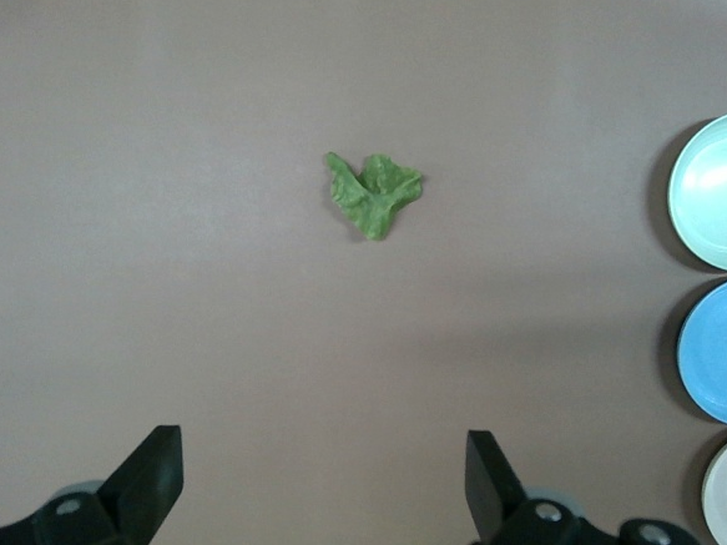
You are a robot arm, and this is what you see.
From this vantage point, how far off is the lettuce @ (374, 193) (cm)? Somewhere near 60.2 cm.
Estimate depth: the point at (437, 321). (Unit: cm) About 63.2 cm from the camera.
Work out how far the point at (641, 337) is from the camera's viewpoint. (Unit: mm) 636 mm.
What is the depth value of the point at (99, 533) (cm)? I'd say 9.4 cm.
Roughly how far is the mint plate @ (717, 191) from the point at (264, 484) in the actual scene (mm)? Roughly 702 mm.
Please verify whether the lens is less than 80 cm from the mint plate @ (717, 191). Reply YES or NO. YES.
